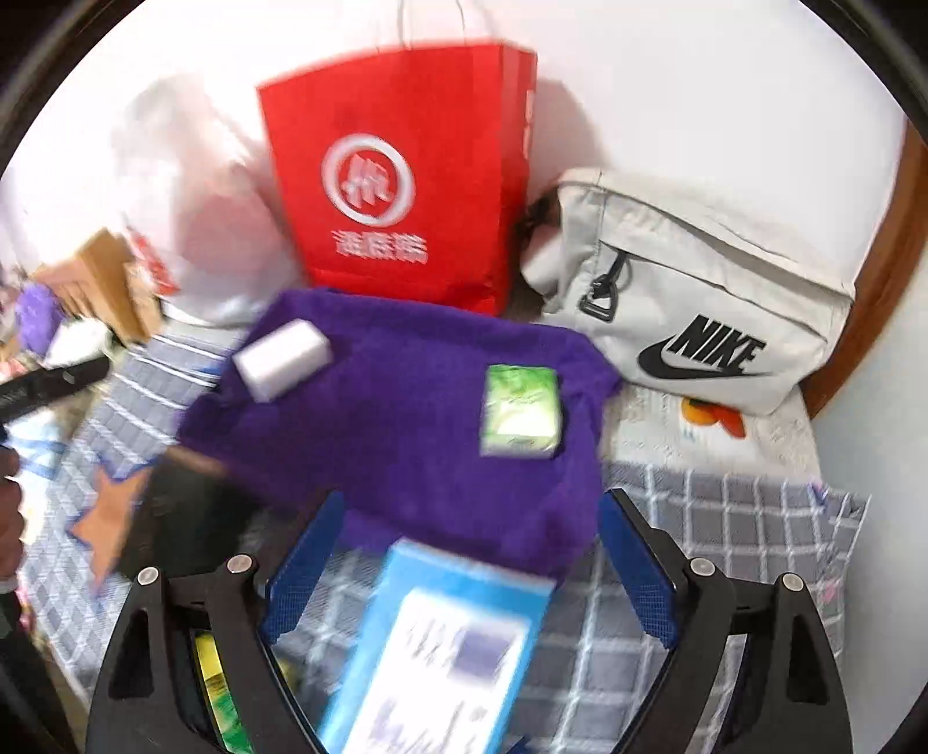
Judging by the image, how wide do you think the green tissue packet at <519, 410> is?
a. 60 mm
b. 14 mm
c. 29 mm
a
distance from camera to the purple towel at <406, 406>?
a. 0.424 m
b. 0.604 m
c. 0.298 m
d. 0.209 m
c
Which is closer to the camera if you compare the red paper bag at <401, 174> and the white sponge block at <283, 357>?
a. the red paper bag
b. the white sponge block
a
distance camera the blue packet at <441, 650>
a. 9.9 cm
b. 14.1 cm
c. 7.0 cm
b
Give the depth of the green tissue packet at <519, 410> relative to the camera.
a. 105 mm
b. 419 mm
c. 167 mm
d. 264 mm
d
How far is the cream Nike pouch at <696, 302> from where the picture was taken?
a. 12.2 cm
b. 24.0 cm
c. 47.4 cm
b
